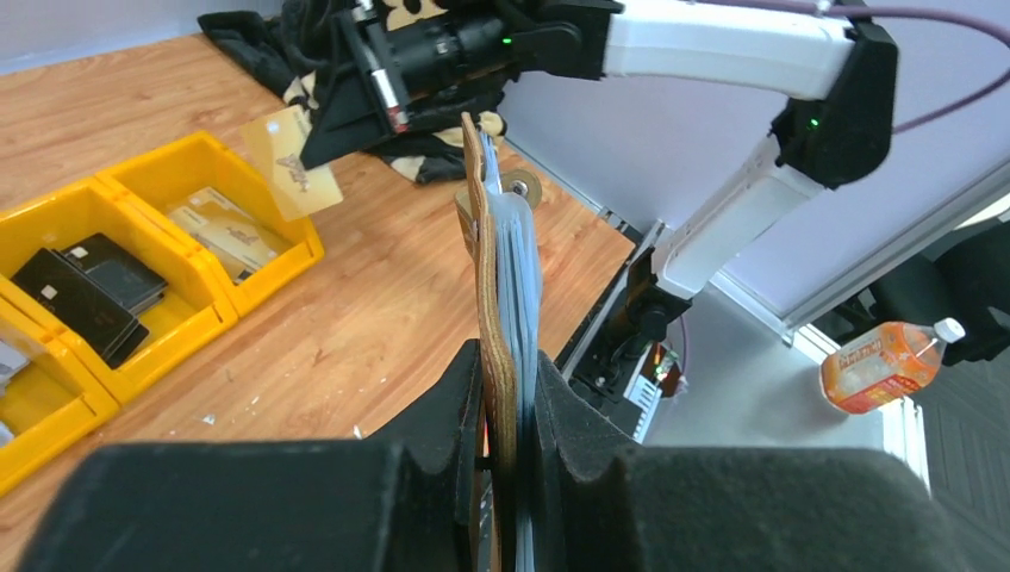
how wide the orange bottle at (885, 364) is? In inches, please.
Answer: 4.0 in or so.
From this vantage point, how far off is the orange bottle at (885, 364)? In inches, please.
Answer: The depth is 29.3 in.
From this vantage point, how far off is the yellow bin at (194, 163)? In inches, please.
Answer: 22.0 in or so.
